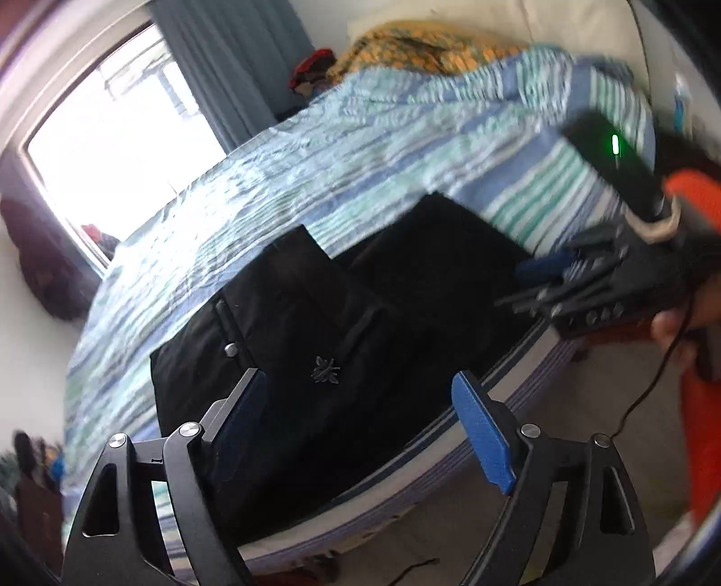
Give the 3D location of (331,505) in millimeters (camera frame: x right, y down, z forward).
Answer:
(-17, 142, 154)

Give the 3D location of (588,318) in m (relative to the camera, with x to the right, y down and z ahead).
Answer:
(0.121, 0.010, 0.109)

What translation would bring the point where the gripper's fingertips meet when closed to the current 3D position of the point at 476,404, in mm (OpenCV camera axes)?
(42, 2, -44)

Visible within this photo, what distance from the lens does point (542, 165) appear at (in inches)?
11.79

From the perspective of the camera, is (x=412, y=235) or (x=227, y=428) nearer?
(x=227, y=428)

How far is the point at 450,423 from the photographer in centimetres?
16.7

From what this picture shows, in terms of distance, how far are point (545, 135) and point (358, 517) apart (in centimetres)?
58.7

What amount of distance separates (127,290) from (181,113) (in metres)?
2.236

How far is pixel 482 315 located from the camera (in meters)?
0.205

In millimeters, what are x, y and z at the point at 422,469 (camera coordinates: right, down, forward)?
(44, 114, 159)

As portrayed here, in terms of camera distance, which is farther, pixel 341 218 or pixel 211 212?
pixel 211 212

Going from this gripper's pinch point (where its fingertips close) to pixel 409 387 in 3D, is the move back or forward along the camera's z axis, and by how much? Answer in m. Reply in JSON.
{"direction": "forward", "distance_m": 0.057}

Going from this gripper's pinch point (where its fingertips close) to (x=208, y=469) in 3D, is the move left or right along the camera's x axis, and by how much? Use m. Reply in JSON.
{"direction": "left", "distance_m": 0.041}

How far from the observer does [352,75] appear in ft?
3.154

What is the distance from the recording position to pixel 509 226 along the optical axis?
0.842 ft

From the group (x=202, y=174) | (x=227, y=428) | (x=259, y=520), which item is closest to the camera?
(x=227, y=428)

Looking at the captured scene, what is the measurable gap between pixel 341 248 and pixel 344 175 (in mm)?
260

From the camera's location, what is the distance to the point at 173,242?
70.6 centimetres

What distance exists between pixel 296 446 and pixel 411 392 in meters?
0.090

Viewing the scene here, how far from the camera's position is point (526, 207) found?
0.866 feet

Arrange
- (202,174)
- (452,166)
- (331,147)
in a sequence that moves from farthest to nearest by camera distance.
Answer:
(202,174) → (331,147) → (452,166)

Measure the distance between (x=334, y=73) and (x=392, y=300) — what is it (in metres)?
1.730

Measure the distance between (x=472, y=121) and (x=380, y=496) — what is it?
682 millimetres

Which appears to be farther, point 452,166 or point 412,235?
point 452,166

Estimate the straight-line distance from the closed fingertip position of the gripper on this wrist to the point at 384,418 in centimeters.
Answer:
7.0

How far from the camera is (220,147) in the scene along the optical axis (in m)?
1.968

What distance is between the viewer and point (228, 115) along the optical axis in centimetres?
170.2
